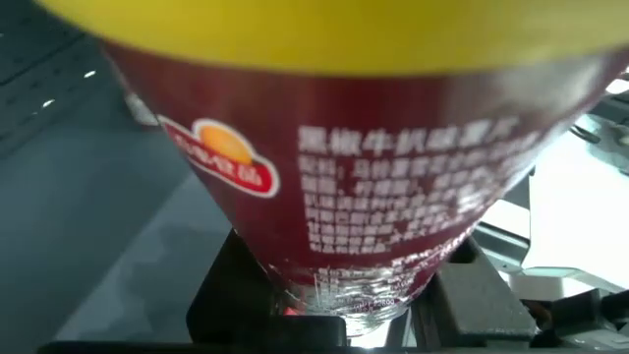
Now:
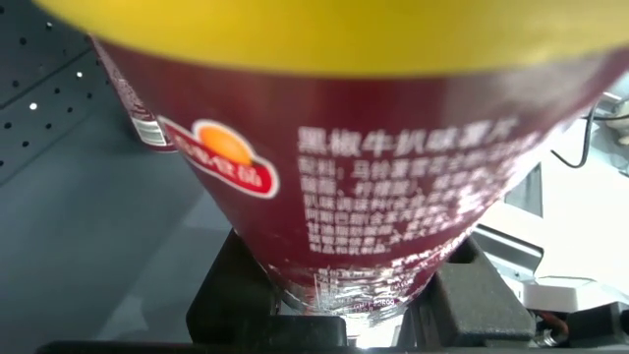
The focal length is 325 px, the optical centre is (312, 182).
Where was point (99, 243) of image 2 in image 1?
[90, 214]
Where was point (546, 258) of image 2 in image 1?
[533, 248]
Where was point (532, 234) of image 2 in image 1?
[519, 226]
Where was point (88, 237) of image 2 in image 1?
[80, 208]
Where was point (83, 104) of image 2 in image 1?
[81, 84]
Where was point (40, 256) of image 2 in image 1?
[33, 224]
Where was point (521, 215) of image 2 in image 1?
[510, 207]
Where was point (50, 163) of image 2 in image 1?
[48, 140]
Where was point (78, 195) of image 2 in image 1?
[72, 169]
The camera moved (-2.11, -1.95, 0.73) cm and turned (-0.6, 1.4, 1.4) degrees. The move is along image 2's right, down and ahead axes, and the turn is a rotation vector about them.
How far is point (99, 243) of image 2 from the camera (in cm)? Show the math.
Same point in image 1: (90, 214)
Lens distortion: small
Without the rotation = (90, 214) rotated by (0.6, -1.4, -1.4) degrees = (79, 217)
Disparity in y = 217 − 243 = -26 px
Pixels from centre = 217 − 182 = 35 px
Depth = (focal length × move down − pixels from centre × move ahead) ÷ disparity = (325 × (-1.95) − 35 × 0.73) ÷ (-26) = (-633.75 − 25.55) ÷ (-26) = -659.3 ÷ (-26) = 25.4 cm
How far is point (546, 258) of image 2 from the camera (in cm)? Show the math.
Same point in image 1: (533, 248)
Lens distortion: small
Without the rotation = (533, 248) rotated by (0.6, -1.4, -1.4) degrees = (523, 238)
Disparity in x = 523 − 546 = -23 px
Pixels from centre = 523 − 312 = 211 px
Depth = (focal length × move right − pixels from centre × move ahead) ÷ disparity = (325 × (-2.11) − 211 × 0.73) ÷ (-23) = (-685.75 − 154.03) ÷ (-23) = -839.78 ÷ (-23) = 36.5 cm
